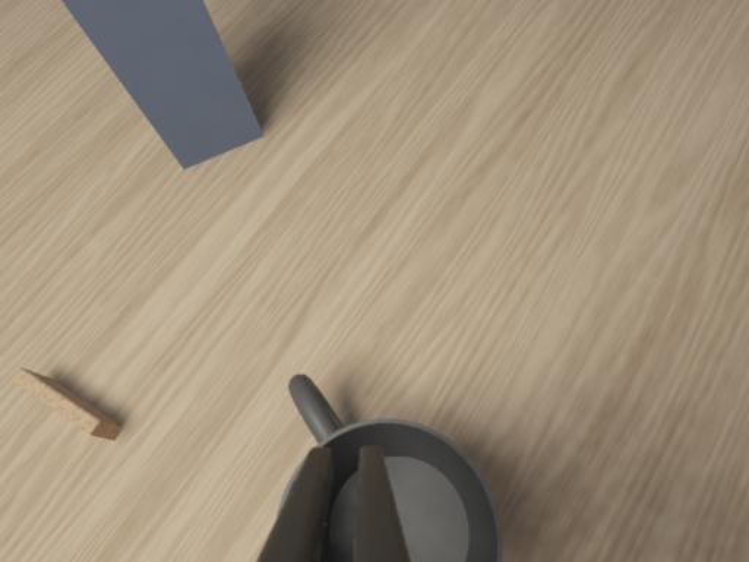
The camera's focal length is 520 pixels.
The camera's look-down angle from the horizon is 65°.
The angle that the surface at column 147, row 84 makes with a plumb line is 0°.
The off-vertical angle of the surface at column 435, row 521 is 90°.
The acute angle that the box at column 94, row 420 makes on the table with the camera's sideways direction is 29°.
